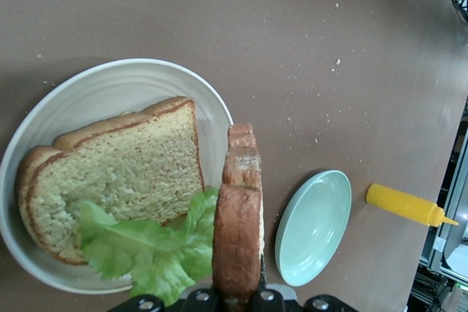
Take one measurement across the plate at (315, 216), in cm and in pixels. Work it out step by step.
True span ≈ 19.7 cm
Edge pixels: (285, 280), (340, 171)
Span in pixels = √((340 − 285)² + (280 − 171)²) = 122 px
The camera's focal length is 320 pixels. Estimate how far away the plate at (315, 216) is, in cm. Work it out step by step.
Depth = focal length × true span / span in pixels = 320 × 19.7 / 122 = 51.7 cm
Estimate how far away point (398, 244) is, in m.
1.030
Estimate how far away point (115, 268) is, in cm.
23.0
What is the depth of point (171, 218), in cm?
30.1
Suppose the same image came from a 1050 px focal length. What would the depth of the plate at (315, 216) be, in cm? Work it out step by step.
Depth = focal length × true span / span in pixels = 1050 × 19.7 / 122 = 169.5 cm
